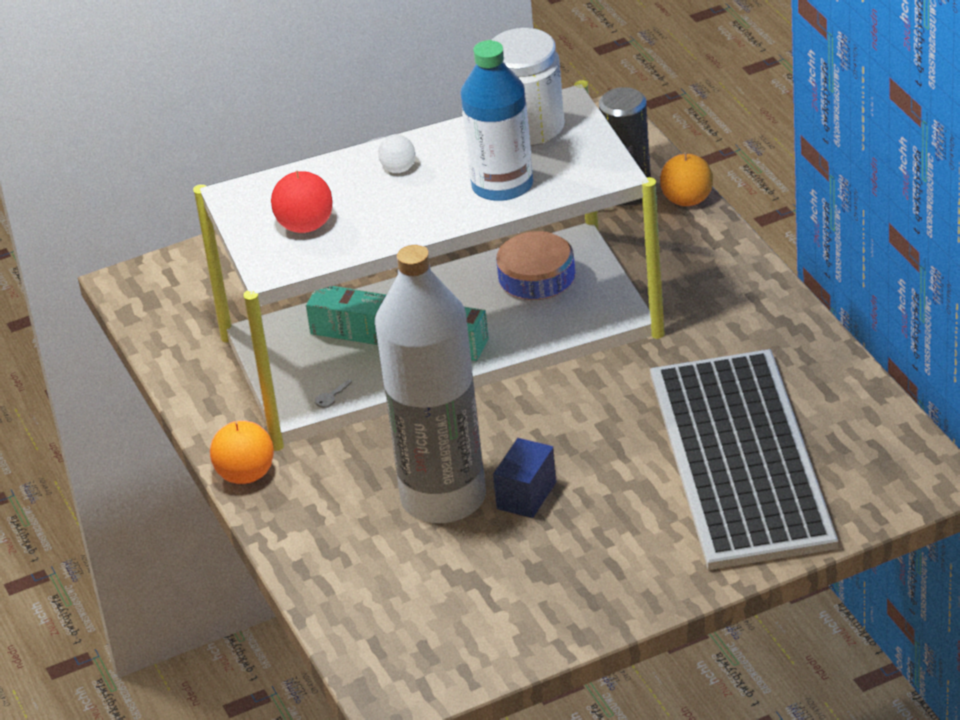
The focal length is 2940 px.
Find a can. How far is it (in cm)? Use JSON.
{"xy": [535, 265], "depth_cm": 318.3}
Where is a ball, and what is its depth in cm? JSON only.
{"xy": [396, 153], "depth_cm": 304.9}
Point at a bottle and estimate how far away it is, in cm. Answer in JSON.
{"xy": [496, 127], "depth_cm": 296.3}
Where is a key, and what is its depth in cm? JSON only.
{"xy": [329, 397], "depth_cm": 309.2}
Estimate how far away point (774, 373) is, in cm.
307.2
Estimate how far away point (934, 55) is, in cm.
327.0
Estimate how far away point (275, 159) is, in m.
3.706
